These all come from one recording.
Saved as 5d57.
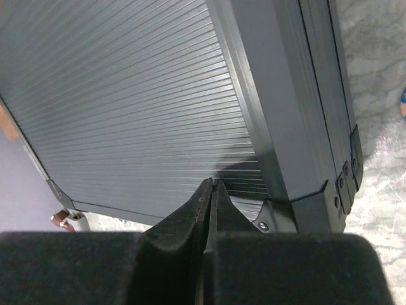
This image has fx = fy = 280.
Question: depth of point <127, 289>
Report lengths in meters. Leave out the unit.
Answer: 0.033

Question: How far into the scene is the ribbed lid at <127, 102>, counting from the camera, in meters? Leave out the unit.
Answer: 0.171

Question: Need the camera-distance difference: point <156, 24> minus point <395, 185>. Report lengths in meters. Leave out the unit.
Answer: -0.058

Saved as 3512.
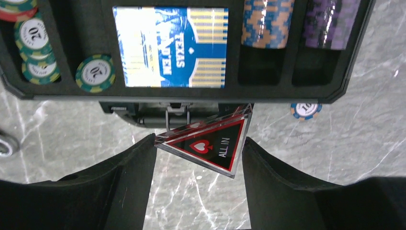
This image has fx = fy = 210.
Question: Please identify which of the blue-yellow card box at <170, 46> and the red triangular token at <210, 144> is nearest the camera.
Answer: red triangular token

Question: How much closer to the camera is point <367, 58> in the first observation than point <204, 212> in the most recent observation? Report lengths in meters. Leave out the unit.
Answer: 0.197

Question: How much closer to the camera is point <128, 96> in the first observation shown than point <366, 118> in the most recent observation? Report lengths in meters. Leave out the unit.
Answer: 0.109

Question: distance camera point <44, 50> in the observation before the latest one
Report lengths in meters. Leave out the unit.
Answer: 0.205

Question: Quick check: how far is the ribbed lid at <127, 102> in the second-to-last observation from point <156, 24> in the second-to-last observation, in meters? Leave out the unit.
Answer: 0.057

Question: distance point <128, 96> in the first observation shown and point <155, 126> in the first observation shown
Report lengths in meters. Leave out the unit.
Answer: 0.024

